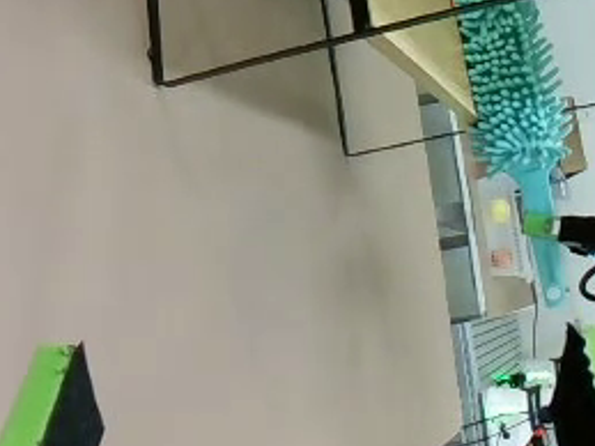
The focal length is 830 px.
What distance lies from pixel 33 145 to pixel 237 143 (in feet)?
0.851

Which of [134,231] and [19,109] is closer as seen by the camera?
[19,109]

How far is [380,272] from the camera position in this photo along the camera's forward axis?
98.4 centimetres

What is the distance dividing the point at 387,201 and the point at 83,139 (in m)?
0.627

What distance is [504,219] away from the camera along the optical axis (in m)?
2.384

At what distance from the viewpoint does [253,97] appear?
2.377 ft

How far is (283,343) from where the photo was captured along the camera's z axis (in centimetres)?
69.9

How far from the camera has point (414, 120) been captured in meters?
1.256

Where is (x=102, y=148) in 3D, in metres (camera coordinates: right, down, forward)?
(-0.119, -0.044, 0.496)

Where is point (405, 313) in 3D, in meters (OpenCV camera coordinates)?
(0.136, 0.116, 1.046)

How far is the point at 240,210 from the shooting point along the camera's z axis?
66.4 cm

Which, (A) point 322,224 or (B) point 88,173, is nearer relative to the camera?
(B) point 88,173

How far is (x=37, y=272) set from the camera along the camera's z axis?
42.4 centimetres

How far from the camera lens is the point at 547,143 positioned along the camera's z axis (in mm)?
816

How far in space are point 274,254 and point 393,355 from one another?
32.4 cm

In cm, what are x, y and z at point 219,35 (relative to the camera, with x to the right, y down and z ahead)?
(-6.5, -15.5, 67.7)

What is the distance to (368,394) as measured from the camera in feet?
2.878

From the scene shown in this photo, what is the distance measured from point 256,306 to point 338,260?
212 millimetres

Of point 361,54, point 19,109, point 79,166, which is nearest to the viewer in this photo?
point 19,109

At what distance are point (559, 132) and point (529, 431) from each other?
1.578m

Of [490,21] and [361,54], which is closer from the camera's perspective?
[490,21]

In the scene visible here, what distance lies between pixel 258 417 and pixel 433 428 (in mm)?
522

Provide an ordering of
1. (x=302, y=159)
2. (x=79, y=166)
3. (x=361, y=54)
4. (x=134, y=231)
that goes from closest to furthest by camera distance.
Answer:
(x=79, y=166), (x=134, y=231), (x=302, y=159), (x=361, y=54)
